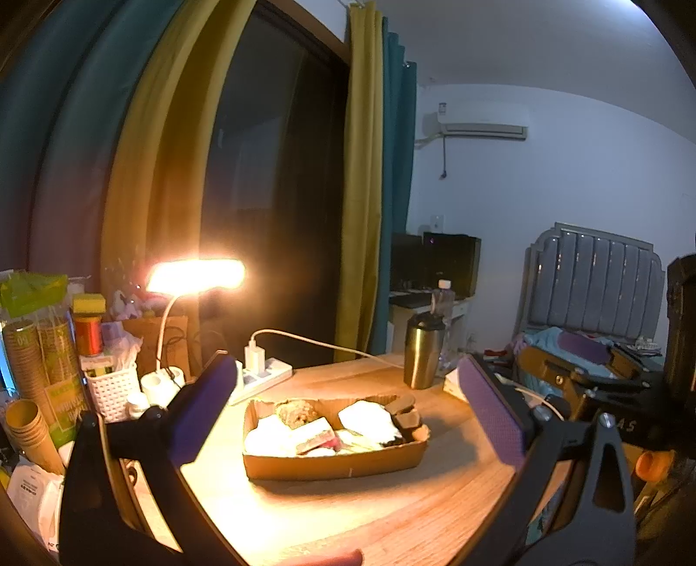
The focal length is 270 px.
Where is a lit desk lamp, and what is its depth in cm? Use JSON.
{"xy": [196, 274], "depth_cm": 29.9}
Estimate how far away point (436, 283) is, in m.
1.925
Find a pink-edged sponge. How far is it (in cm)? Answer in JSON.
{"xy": [316, 436], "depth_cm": 32.5}
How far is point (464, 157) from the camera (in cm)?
200.1
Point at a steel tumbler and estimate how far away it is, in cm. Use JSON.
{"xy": [422, 353], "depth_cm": 54.9}
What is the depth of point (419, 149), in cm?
219.9
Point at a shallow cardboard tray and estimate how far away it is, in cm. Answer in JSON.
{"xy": [335, 464], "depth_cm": 28.7}
